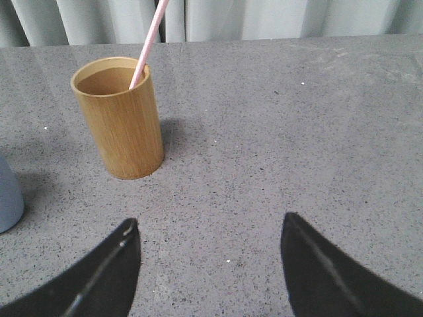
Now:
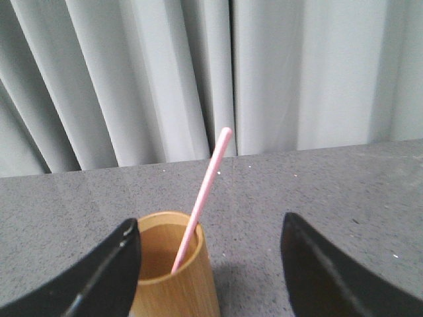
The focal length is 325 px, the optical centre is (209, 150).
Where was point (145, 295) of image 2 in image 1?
[103, 106]
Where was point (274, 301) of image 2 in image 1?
[205, 140]
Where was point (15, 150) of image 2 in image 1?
out of view
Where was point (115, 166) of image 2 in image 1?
[66, 44]
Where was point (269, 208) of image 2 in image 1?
[209, 82]
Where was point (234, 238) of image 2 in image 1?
[178, 102]
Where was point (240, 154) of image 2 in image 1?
[188, 40]
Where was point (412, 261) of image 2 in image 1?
[312, 117]
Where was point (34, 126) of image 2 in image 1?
out of view
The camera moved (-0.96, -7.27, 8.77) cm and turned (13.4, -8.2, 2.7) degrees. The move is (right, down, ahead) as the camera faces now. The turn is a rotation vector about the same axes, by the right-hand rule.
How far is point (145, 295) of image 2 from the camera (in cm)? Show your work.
Same point in image 1: (103, 106)
Lens distortion: small
With the camera's turn undone = (103, 106) rotated by (-13.4, 8.2, -2.7) degrees = (153, 186)
Shift in y = 186 - 295 = -109 px
Pixels from centre = 186 - 150 = 36 px
Depth = (focal length * move down - pixels from centre * move ahead) / shift = (325 * (-7.27) - 36 * 8.77) / (-109) = (-2362.75 - 315.72) / (-109) = -2678.47 / (-109) = 24.6 cm
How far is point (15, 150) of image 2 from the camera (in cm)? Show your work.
Same point in image 1: out of view, so can't triangulate
Depth by eye ~ 65.5 cm
